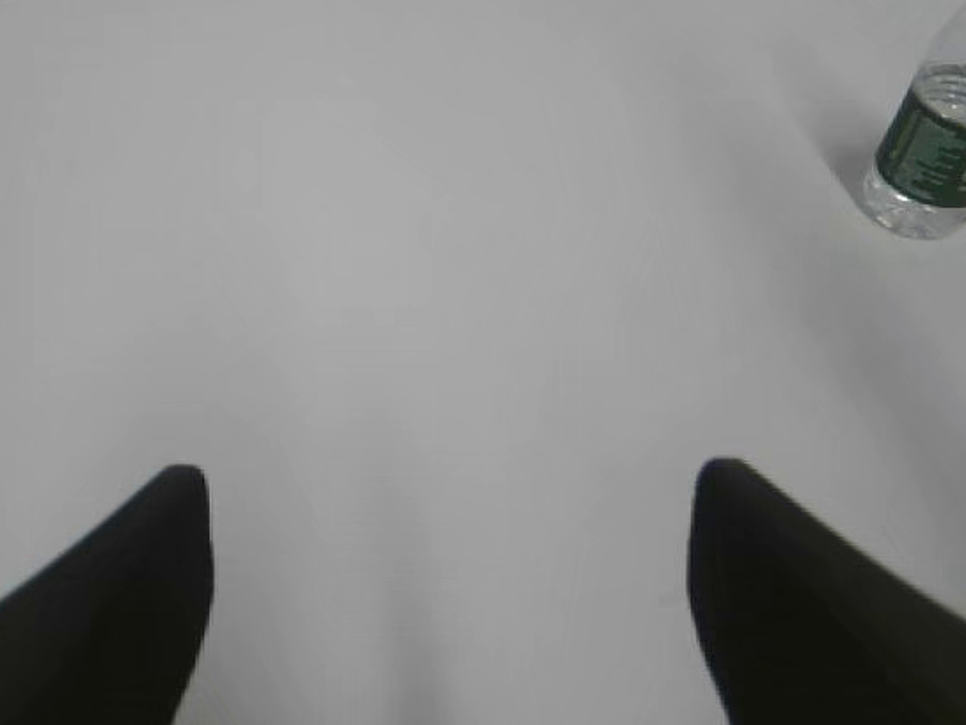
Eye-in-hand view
> how far till the fingertips are even with the bottle near 934,169
Measure in meters. Digits only.
0.351
> sideways offset the bottle near 934,169 vs gripper
Measure in meters. Digits only. Count right as positive.
0.258
